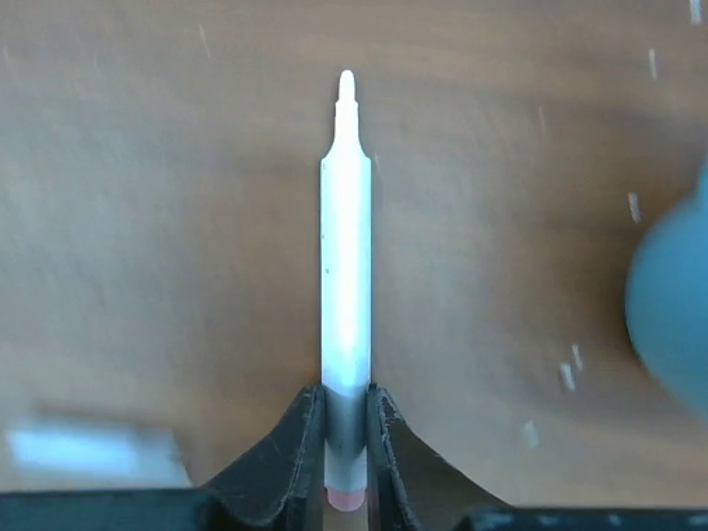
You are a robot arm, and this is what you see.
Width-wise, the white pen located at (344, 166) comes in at 0.5 inches.
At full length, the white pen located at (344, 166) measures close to 4.5 inches.
